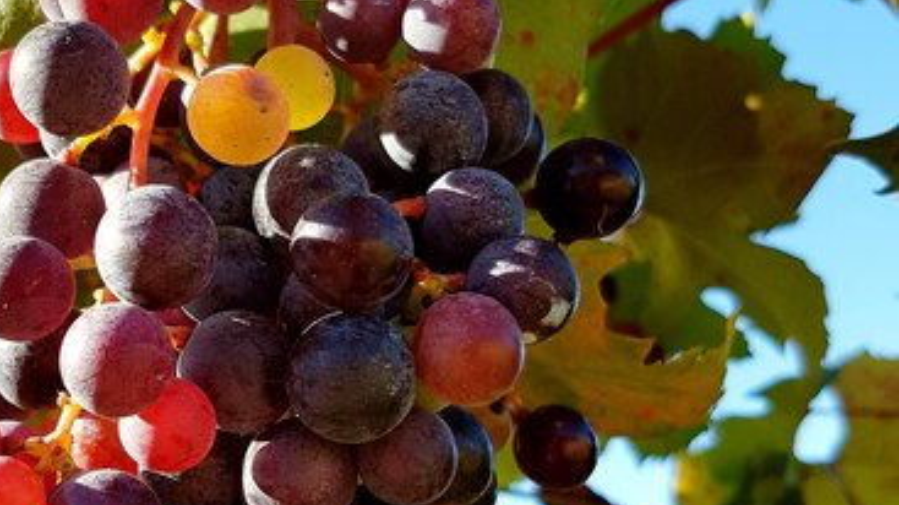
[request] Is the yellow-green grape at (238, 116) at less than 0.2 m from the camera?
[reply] No
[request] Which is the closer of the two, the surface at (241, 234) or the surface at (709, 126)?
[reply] Comparing the surface at (241, 234) with the surface at (709, 126), the nearer to the camera is the surface at (241, 234).
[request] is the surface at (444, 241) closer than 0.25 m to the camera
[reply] No
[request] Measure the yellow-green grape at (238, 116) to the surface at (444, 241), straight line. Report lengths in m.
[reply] Going straight from the yellow-green grape at (238, 116) to the surface at (444, 241) covers 0.033 m.
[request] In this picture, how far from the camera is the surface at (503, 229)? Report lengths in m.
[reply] The surface at (503, 229) has a depth from the camera of 0.323 m.
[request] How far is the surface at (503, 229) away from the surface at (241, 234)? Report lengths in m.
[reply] The distance from the surface at (503, 229) to the surface at (241, 234) is 0.037 m.
